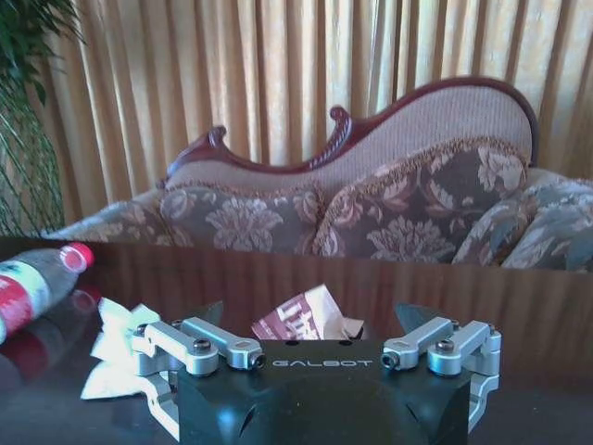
Between point (408, 54) and point (162, 150), the one more in the foreground is point (408, 54).
The z-distance from the camera to point (564, 120) is 1.9 meters.
The camera's distance to point (132, 217) comes out to 1.5 meters.
Between point (451, 205) and point (257, 171), the lens is nearest to point (451, 205).
From the viewpoint of this photo, point (220, 149) is 1.7 meters away.
The 3D distance between point (132, 217) and point (451, 205) comes to 1.2 meters.
Straight-line distance, point (257, 171) to point (220, 149): 0.2 meters.
